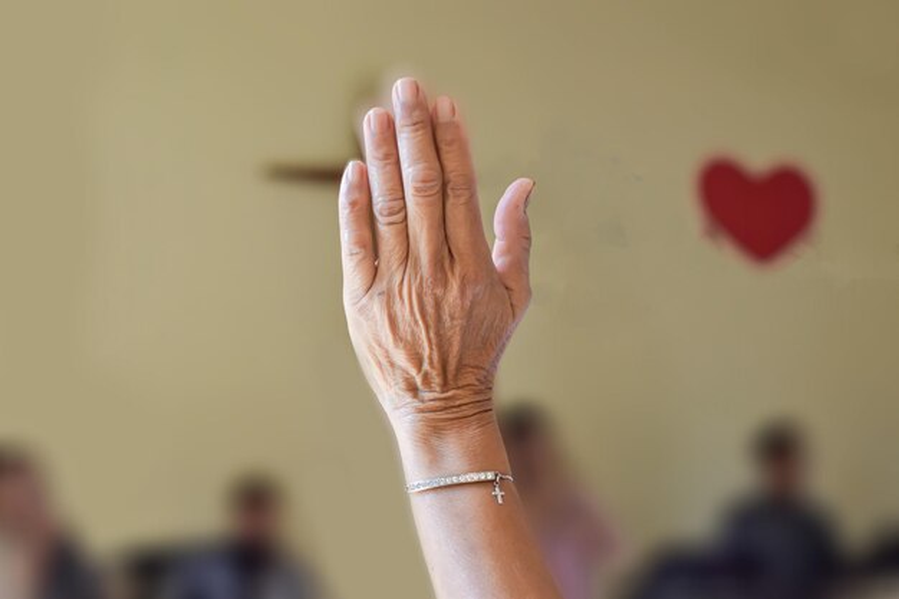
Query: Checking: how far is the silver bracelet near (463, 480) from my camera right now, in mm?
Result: Roughly 765 millimeters
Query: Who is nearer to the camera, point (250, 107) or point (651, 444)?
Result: Point (250, 107)
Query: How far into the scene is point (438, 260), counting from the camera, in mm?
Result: Roughly 765 millimeters
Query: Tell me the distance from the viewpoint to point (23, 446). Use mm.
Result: Roughly 907 millimeters
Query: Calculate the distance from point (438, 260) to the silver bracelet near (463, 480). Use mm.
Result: Roughly 114 millimeters
